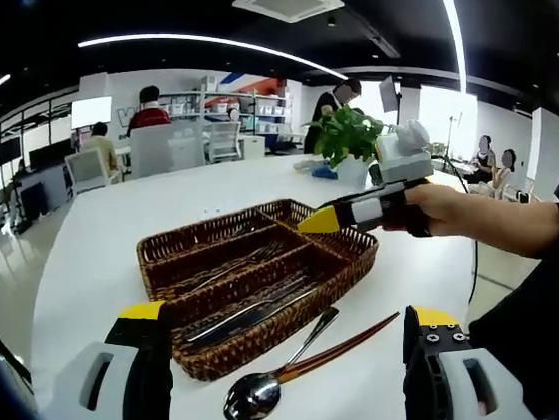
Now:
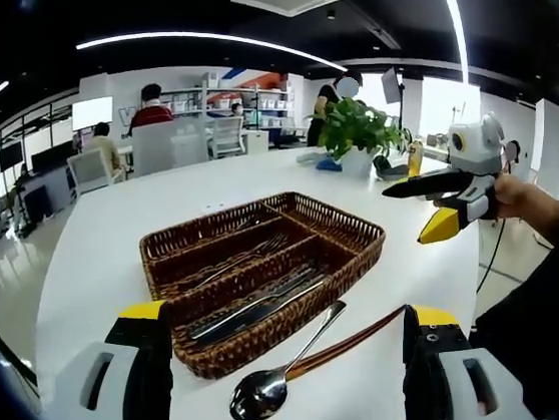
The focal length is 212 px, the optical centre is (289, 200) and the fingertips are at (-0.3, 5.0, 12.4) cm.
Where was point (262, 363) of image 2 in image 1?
[256, 366]
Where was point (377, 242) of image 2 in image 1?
[370, 250]
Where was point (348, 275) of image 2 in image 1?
[341, 282]
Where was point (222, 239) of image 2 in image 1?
[218, 244]
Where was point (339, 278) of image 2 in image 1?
[332, 285]
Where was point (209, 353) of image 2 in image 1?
[205, 355]
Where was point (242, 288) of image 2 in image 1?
[237, 293]
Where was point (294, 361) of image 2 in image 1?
[287, 364]
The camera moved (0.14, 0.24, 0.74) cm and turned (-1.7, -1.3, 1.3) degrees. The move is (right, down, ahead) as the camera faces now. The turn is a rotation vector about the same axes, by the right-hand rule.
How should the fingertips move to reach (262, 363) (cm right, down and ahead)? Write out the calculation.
Same point in image 1: (256, 366)
Lens distortion: too large to triangulate
Depth by eye ~ 17.2 cm
Right of the camera ~ -2.9 cm
Down from the camera ~ 17.0 cm
Offset = (right, down, depth) - fingertips = (-2.9, 17.0, 17.2) - (-0.3, 5.0, 12.4) = (-2.6, 12.0, 4.8) cm
Between the fingers? no
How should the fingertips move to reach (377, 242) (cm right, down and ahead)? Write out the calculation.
Same point in image 1: (370, 250)
Lens distortion: small
Corrected for the turn = (370, 250) rotated by (1.7, 1.3, -1.3) degrees = (376, 242)
Disparity in x = 376 - 377 = -1 px, too small to triangulate
Depth by eye ~ 32.0 cm
Right of the camera ~ 14.3 cm
Down from the camera ~ 6.7 cm
Offset = (right, down, depth) - fingertips = (14.3, 6.7, 32.0) - (-0.3, 5.0, 12.4) = (14.6, 1.7, 19.6) cm
Between the fingers? no
